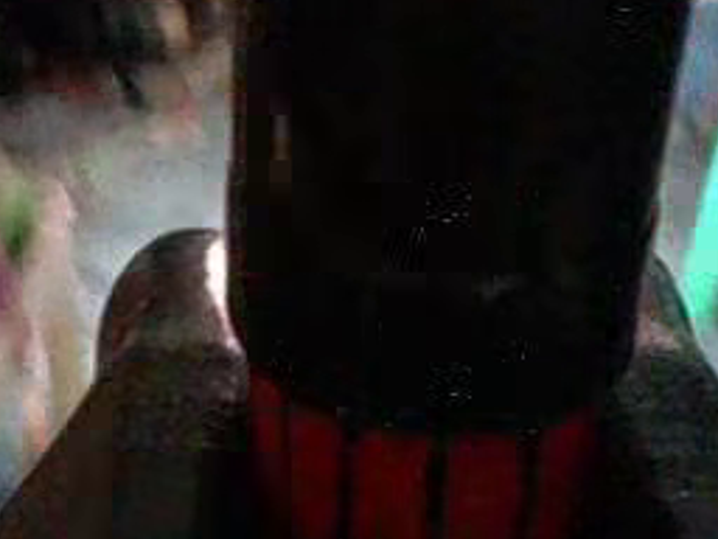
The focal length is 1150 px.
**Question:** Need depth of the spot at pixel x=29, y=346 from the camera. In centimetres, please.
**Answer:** 104.9

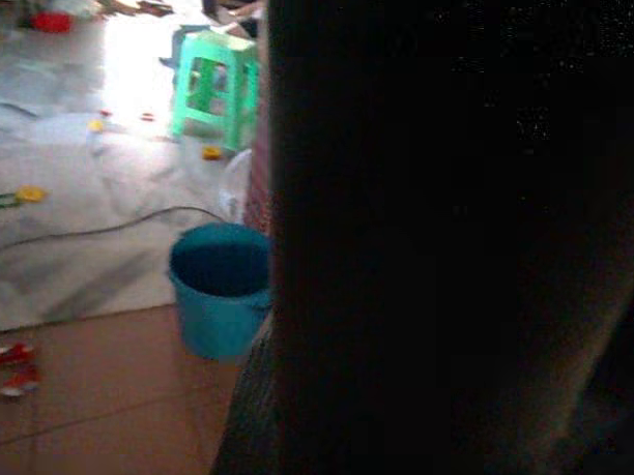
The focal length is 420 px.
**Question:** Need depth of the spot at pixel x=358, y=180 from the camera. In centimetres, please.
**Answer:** 5.5

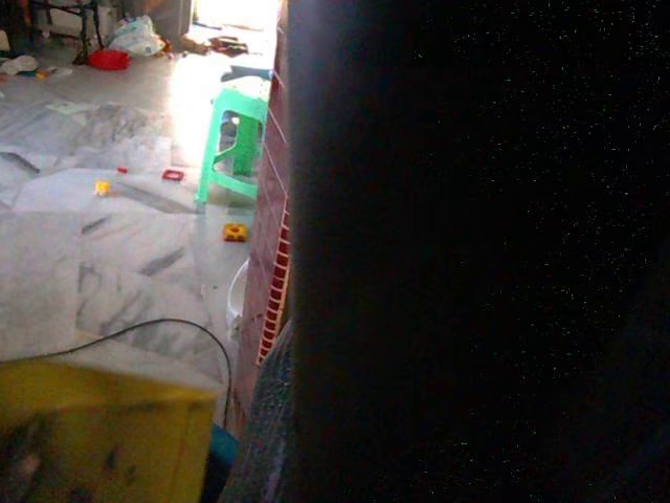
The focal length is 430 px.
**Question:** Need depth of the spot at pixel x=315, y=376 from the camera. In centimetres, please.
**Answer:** 6.3

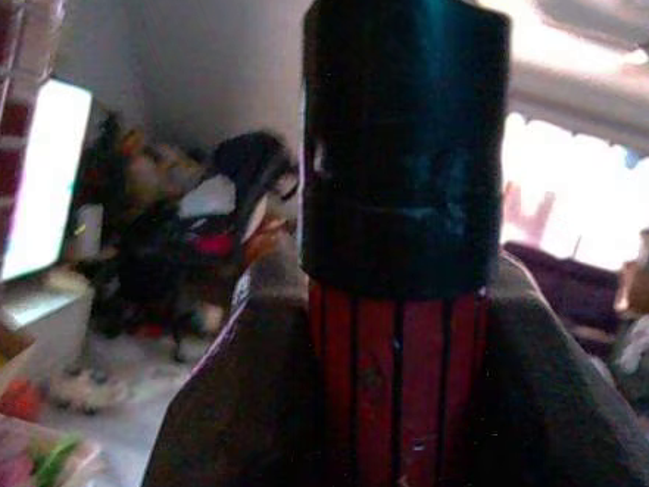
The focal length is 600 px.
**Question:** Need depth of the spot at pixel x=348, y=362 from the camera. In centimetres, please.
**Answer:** 6.4

